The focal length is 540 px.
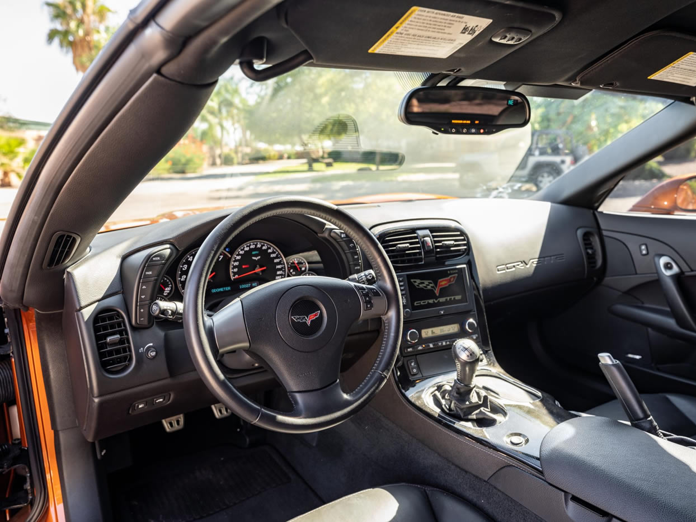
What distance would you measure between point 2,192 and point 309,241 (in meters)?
2.64

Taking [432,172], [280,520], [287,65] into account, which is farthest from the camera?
[432,172]

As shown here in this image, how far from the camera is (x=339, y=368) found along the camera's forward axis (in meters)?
1.62

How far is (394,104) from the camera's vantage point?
2.19m

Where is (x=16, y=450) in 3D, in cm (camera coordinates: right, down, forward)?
(-121, 69, 199)

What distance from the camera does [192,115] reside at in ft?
3.59

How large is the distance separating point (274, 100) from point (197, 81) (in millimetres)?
5835

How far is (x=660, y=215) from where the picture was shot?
2.95m

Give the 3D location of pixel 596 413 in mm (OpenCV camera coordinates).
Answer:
(1048, 645, 2288)

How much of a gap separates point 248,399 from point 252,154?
3.26 metres

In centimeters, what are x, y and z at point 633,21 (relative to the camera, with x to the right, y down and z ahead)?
(71, -60, 135)

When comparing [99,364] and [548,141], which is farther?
[548,141]

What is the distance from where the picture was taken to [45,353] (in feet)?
6.24

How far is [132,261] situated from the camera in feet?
5.89

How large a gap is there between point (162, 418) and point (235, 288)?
0.56 m

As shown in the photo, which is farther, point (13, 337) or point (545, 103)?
point (545, 103)

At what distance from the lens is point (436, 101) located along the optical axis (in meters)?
1.74

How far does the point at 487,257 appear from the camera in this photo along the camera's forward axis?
8.82ft

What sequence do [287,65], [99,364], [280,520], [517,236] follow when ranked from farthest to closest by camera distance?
[517,236], [280,520], [99,364], [287,65]

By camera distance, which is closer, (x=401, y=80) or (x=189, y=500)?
(x=401, y=80)

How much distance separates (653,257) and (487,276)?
1001mm

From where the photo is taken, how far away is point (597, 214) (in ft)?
10.5

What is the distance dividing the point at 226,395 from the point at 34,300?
785mm
